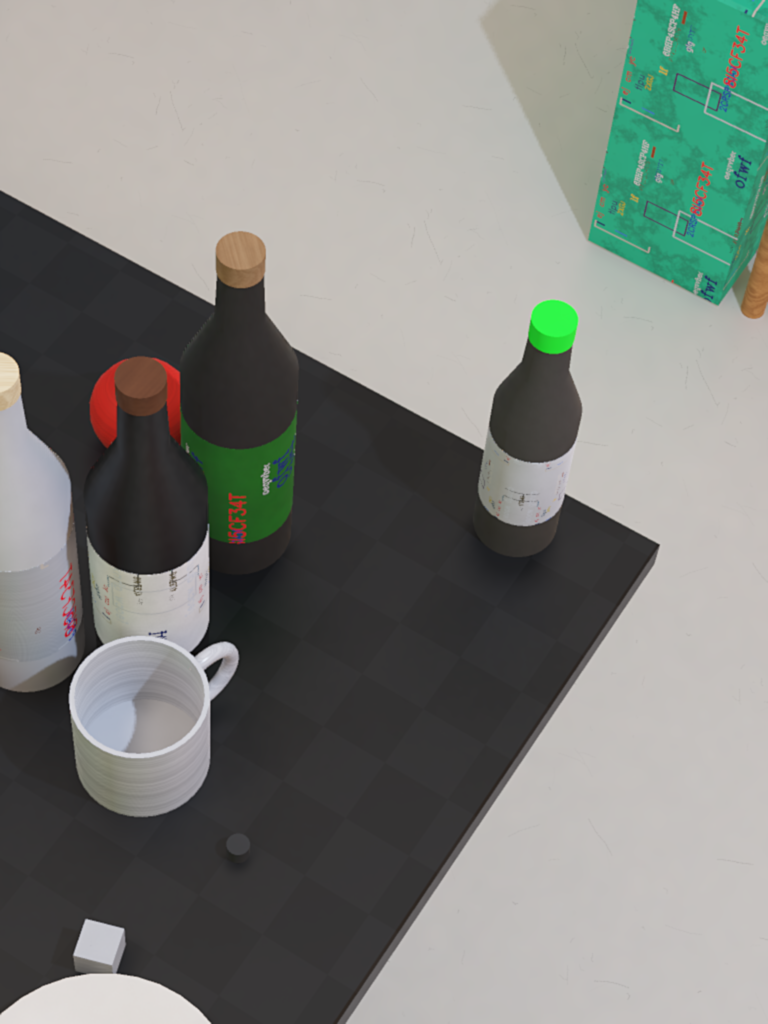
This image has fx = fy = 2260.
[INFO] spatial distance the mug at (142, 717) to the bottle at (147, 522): 0.2 m
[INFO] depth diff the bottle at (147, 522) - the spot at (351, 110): -1.4 m
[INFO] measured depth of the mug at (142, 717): 1.5 m
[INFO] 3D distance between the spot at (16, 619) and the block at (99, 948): 0.2 m
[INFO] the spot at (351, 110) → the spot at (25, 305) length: 1.1 m
